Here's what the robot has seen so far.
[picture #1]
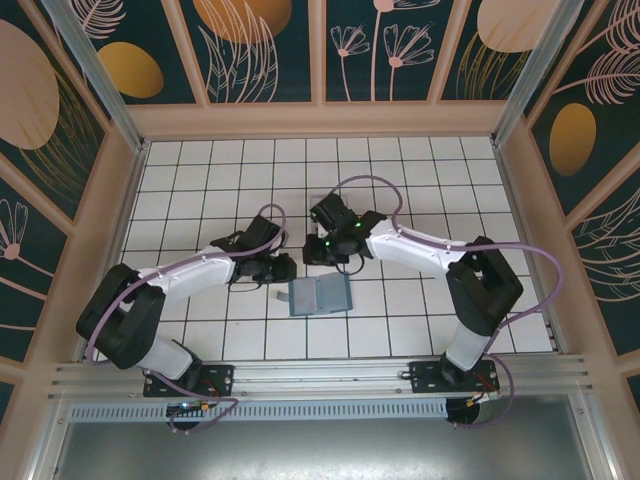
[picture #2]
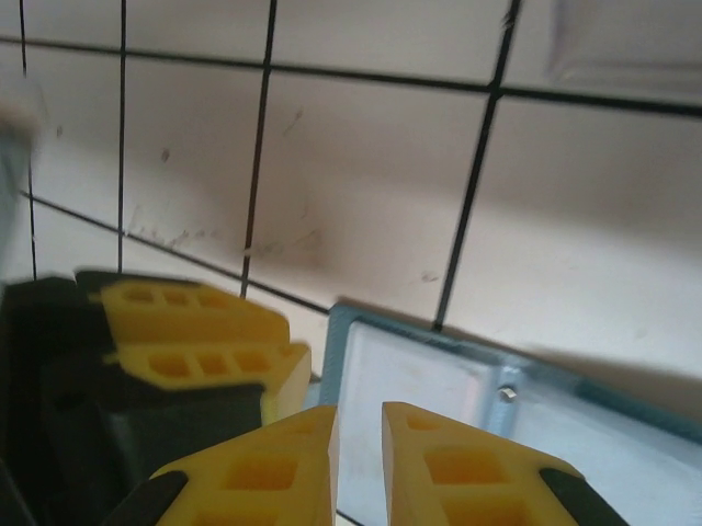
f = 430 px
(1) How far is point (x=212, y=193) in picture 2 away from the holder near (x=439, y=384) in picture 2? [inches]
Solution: Estimated: 5.6 inches.
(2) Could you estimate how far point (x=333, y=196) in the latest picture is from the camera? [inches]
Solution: Somewhere near 7.3 inches.
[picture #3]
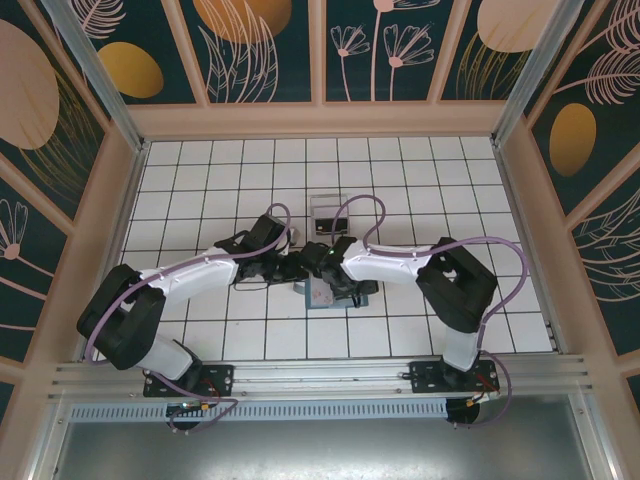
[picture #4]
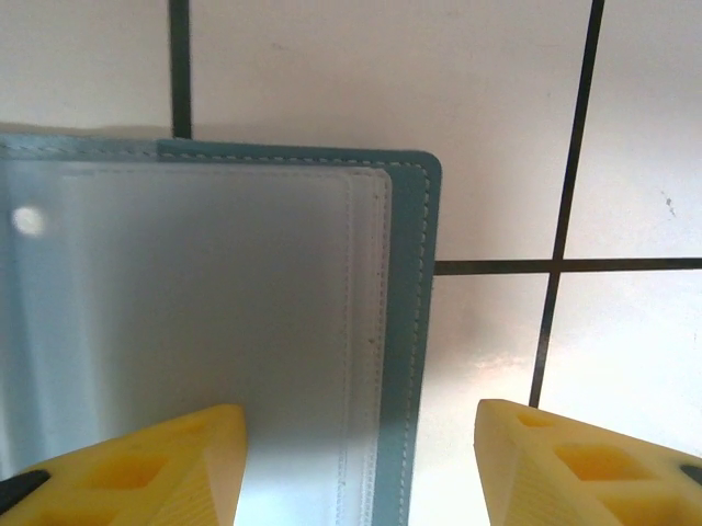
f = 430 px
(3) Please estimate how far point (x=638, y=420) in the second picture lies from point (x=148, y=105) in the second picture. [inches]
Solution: Close to 10.2 inches.
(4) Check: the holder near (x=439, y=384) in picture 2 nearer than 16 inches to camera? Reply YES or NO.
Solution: YES
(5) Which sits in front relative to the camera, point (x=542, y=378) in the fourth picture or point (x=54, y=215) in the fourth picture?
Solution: Closer: point (x=54, y=215) in the fourth picture
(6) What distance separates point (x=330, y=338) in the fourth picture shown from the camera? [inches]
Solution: That's 4.0 inches.
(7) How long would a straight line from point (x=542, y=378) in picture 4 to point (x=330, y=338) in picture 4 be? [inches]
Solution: roughly 2.9 inches
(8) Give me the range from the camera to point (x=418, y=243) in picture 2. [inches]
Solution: I'd estimate 6.7 inches.
